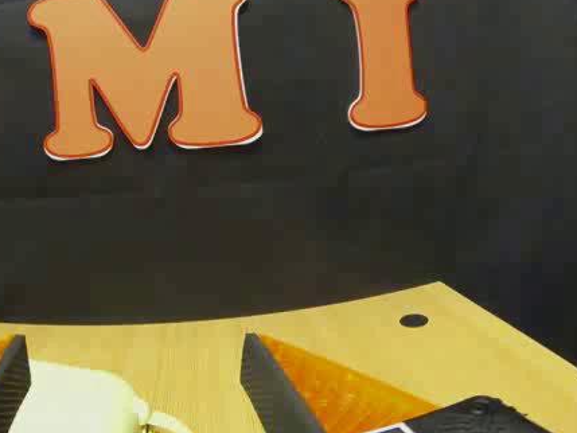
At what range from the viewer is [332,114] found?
0.774m

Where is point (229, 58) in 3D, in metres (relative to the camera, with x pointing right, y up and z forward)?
(-0.091, 0.307, 0.693)

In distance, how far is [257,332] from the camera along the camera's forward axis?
2.458ft

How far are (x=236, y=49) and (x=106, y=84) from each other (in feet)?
0.783

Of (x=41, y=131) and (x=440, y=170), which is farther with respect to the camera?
(x=440, y=170)

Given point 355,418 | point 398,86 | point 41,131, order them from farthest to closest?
point 398,86, point 41,131, point 355,418

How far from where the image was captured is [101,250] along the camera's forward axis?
752mm

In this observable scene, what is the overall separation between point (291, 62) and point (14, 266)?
2.292 ft

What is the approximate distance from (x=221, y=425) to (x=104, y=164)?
0.527 m

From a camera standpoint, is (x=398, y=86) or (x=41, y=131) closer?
(x=41, y=131)

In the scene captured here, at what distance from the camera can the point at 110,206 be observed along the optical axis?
72.8cm

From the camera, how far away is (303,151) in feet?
2.560

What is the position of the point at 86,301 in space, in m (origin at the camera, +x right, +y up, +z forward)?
(-0.387, -0.207, 0.781)

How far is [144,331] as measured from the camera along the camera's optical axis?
765 mm

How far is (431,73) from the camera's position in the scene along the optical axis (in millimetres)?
798

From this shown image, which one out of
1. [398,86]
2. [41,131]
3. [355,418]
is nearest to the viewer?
[355,418]

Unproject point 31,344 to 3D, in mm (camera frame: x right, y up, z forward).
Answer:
(-453, -299, 679)

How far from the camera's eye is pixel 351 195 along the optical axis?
832 millimetres

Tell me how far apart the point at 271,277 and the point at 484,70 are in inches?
25.36

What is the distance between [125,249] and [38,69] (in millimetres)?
415

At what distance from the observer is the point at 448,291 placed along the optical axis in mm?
811

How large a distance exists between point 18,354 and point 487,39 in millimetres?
946
